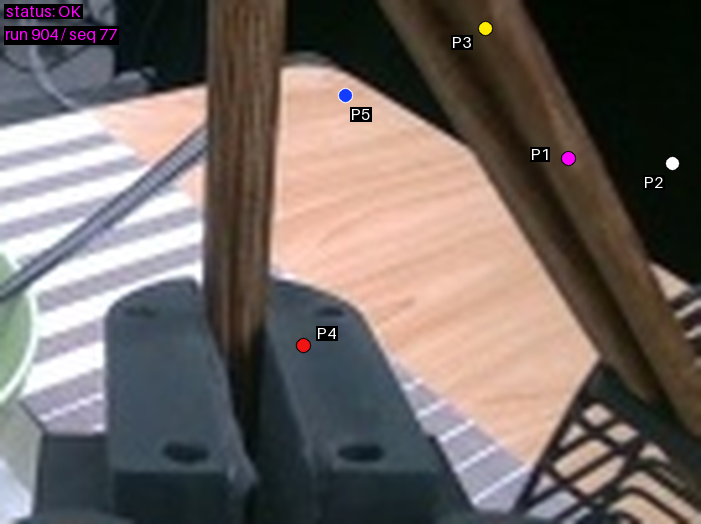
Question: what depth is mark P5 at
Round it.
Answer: 63cm

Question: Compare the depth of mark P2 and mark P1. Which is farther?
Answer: mark P2

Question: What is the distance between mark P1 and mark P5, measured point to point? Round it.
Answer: 43cm

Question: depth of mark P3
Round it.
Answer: 19cm

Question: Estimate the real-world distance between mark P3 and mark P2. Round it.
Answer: 102cm

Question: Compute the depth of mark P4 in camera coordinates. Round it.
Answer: 10cm

